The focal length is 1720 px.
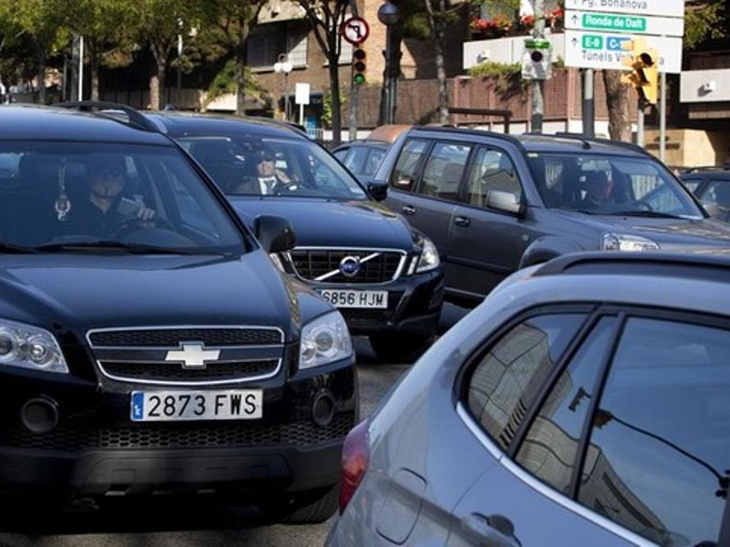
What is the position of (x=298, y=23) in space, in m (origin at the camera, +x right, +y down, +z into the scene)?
(-2.72, -10.19, 70.14)

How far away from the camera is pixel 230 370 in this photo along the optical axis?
21.5ft

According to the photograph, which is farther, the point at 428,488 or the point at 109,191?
the point at 109,191

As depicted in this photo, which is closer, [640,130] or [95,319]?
[95,319]

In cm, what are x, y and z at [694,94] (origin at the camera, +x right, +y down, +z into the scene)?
(918, -500, 4831)

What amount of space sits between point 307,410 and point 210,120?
7426 mm

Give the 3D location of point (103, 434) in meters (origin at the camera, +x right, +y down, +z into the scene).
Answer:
(-0.96, 0.59, 6.31)

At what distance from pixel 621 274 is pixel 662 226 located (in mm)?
10218

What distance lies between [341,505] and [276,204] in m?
8.50

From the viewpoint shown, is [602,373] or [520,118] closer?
[602,373]

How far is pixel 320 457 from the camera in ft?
21.8

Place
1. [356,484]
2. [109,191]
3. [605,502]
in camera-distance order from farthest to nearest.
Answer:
[109,191] > [356,484] > [605,502]

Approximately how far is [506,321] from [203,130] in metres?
9.97

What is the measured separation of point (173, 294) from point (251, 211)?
18.1ft

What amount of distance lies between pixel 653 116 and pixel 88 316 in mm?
43862

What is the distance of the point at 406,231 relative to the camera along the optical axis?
40.6 feet

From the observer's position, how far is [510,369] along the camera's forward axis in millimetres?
3643

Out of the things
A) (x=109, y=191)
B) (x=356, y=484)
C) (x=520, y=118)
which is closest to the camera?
(x=356, y=484)

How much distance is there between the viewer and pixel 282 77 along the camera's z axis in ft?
233

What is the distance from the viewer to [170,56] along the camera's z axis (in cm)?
7880

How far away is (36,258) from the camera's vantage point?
7.18 m

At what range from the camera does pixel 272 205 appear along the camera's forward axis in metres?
12.4

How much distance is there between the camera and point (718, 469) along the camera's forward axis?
2944mm
